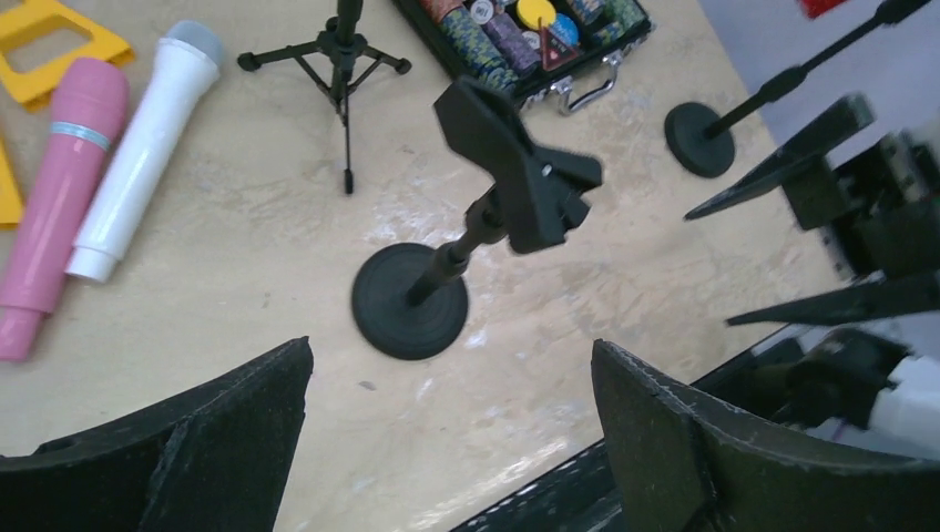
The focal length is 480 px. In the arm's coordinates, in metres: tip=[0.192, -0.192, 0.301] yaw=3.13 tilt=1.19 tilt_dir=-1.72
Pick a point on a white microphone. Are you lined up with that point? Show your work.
White microphone: at (191, 52)
Spot straight below the gripper: (356, 399)
Offset right in the picture ≈ -0.163 m
Offset up in the picture ≈ 0.275 m
Picture right, in the arm's axes = (cos(yaw), sin(yaw)) = (cos(3.13), sin(3.13)) = (-1.000, 0.012)
Picture up, in the arm's axes = (-sin(yaw), cos(yaw)) = (-0.012, -1.000)
Move = offset right × picture right + offset up × picture up = -0.163 × (-1.000, 0.012) + 0.275 × (-0.012, -1.000) = (0.160, -0.277) m
New position = tip + move = (0.192, -0.192) + (0.160, -0.277) = (0.352, -0.469) m
Distance to move = √(0.160² + (-0.277)²) = 0.320 m
Lined up (within 0.02 m)? 0.320 ≥ 0.02, so no
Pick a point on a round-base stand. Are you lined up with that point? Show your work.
Round-base stand: at (409, 331)
Spot straight below the gripper: (356, 399)
Offset right in the picture ≈ 0.041 m
Offset up in the picture ≈ 0.058 m
Picture right, in the arm's axes = (cos(yaw), sin(yaw)) = (cos(3.13), sin(3.13)) = (-1.000, 0.012)
Picture up, in the arm's axes = (-sin(yaw), cos(yaw)) = (-0.012, -1.000)
Move = offset right × picture right + offset up × picture up = 0.041 × (-1.000, 0.012) + 0.058 × (-0.012, -1.000) = (-0.042, -0.058) m
New position = tip + move = (0.192, -0.192) + (-0.042, -0.058) = (0.150, -0.250) m
Distance to move = √((-0.042)² + (-0.058)²) = 0.072 m
Lined up (within 0.02 m)? 0.072 ≥ 0.02, so no
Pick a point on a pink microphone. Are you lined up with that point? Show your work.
Pink microphone: at (89, 96)
Spot straight below the gripper: (356, 399)
Offset right in the picture ≈ -0.224 m
Offset up in the picture ≈ 0.218 m
Picture right, in the arm's axes = (cos(yaw), sin(yaw)) = (cos(3.13), sin(3.13)) = (-1.000, 0.012)
Picture up, in the arm's axes = (-sin(yaw), cos(yaw)) = (-0.012, -1.000)
Move = offset right × picture right + offset up × picture up = -0.224 × (-1.000, 0.012) + 0.218 × (-0.012, -1.000) = (0.221, -0.221) m
New position = tip + move = (0.192, -0.192) + (0.221, -0.221) = (0.413, -0.413) m
Distance to move = √(0.221² + (-0.221)²) = 0.313 m
Lined up (within 0.02 m)? 0.313 ≥ 0.02, so no
